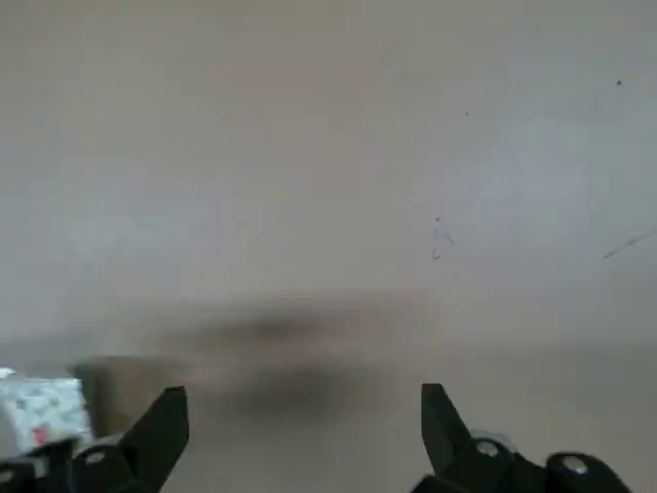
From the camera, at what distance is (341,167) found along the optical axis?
0.311 meters

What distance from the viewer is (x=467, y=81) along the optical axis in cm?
29.3

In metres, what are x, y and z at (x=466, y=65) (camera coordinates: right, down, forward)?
(0.102, -0.136, 0.293)

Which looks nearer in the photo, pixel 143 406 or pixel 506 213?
pixel 506 213

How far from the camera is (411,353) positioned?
30.1cm

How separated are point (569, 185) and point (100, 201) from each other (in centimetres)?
38.3

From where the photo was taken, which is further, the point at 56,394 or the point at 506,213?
the point at 56,394

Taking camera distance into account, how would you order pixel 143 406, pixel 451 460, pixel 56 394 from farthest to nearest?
1. pixel 143 406
2. pixel 56 394
3. pixel 451 460

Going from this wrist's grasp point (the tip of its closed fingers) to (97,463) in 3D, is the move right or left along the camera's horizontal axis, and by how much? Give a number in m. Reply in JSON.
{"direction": "left", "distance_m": 0.046}

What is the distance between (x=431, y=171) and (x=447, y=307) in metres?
0.103

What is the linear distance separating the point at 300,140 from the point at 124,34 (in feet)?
0.626

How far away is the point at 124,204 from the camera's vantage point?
34.9 centimetres

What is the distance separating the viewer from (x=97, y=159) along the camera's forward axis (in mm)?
355

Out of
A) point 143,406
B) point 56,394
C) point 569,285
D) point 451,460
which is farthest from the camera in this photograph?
point 143,406

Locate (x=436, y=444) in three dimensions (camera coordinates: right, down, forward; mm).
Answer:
(32, 58, 117)

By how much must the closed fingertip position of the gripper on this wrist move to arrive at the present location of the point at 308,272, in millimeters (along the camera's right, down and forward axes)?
(-8, -35, 161)

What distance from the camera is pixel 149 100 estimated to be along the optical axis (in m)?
0.344

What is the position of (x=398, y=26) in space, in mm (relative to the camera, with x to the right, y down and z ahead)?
(53, -170, 303)

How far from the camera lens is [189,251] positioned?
1.105 ft

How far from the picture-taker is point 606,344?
10.82 inches

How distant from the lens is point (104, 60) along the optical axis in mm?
353

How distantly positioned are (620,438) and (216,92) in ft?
1.310

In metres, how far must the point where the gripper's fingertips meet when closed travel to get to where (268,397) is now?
0.185

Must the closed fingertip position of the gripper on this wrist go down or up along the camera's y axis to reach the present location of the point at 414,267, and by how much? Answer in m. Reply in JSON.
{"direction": "up", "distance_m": 0.040}

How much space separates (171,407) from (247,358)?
20.6 cm

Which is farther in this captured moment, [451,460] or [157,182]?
[157,182]

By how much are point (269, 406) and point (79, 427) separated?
152 millimetres
